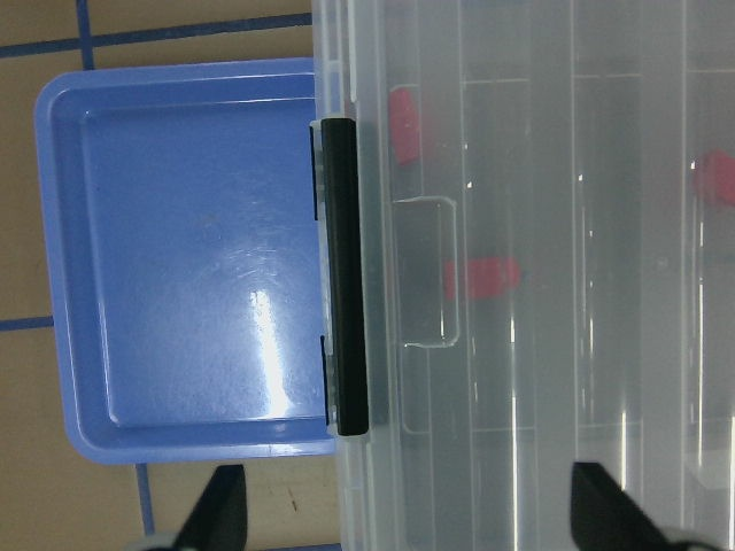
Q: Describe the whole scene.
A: A shallow blue tray and a clear plastic container sit next to each other on a brown surface marked with blue lines. The container has a black strip along its edge, and some red things can be seen through it. Dark gripper fingers show at the bottom of the photo.
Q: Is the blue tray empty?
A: Yes, there is nothing in it.
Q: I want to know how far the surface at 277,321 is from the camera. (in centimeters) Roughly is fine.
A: From where the picture was taken, the surface at 277,321 is about 47 cm away.
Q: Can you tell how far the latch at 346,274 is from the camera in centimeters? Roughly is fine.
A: From the viewpoint of this photo, the latch at 346,274 is 30 cm away.
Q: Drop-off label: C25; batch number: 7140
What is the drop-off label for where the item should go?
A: It is C25.
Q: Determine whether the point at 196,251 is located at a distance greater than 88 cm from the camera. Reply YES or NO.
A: NO
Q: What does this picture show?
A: It shows a blue tray beside a clear ribbed plastic container with a black latch, with a few red items visible through the plastic.
